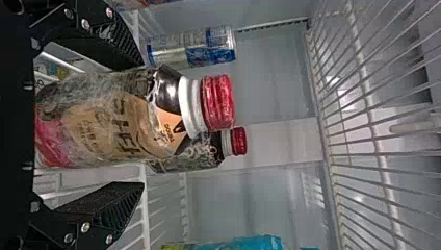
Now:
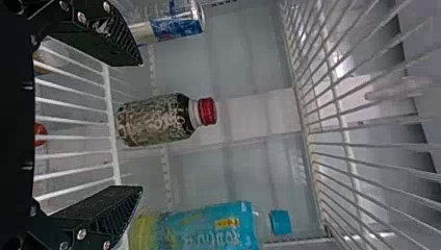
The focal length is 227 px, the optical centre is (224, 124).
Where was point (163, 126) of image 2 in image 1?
[195, 155]
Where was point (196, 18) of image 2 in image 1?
[231, 47]
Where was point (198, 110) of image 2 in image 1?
[230, 140]
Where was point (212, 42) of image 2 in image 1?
[236, 66]
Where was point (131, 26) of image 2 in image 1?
[164, 51]
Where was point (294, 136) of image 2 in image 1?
[316, 166]
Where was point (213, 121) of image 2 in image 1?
[244, 151]
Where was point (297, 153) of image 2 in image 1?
[319, 183]
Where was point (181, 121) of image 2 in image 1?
[213, 151]
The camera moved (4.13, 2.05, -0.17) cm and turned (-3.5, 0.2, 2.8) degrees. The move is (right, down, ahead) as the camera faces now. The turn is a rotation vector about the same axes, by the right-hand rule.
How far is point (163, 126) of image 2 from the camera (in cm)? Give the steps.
Same point in image 1: (195, 155)
Lens distortion: small
With the camera's turn undone = (195, 155) rotated by (3.5, -0.2, -2.8) degrees = (196, 142)
Parallax in x = 196 − 163 = 33 px
Pixels from centre = 196 − 224 = -28 px
Depth = (focal length × move right − pixels from centre × move ahead) ÷ parallax = (227 × 4.13 − (-28) × (-0.17)) ÷ 33 = (937.51 − 4.76) ÷ 33 = 932.75 ÷ 33 = 28.3 cm
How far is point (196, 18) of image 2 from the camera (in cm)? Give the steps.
Same point in image 1: (231, 47)
Lens distortion: small
With the camera's turn undone = (231, 47) rotated by (3.5, -0.2, -2.8) degrees = (226, 31)
Parallax in x = 226 − 196 = 30 px
Pixels from centre = 226 − 224 = 2 px
Depth = (focal length × move right − pixels from centre × move ahead) ÷ parallax = (227 × 4.13 − 2 × (-0.17)) ÷ 30 = (937.51 − (-0.34)) ÷ 30 = 937.85 ÷ 30 = 31.3 cm
